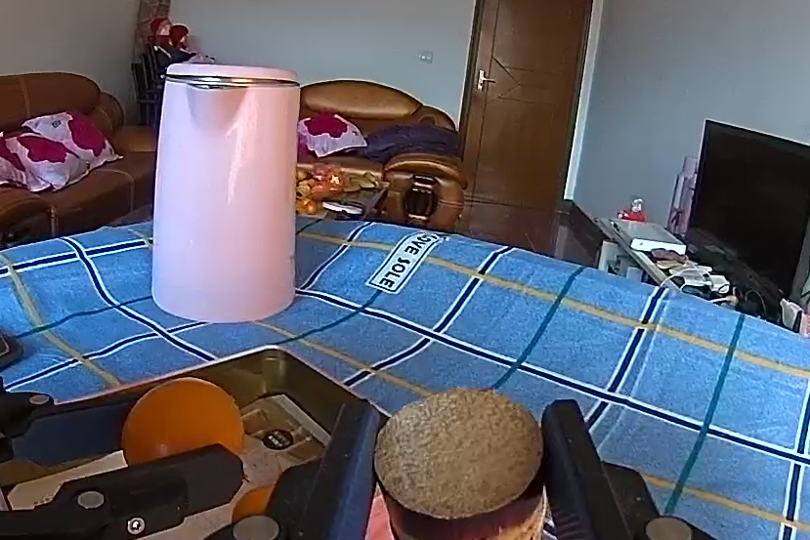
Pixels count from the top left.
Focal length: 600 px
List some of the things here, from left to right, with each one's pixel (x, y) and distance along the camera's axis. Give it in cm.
- pink and white pillow: [46, 163], 213.3 cm
- pink and white pillow: [75, 132], 252.4 cm
- orange fruit: [177, 416], 15.6 cm
- pink kettle: [224, 243], 47.3 cm
- pink and white pillow: [320, 136], 351.9 cm
- brown leather sofa: [427, 189], 343.1 cm

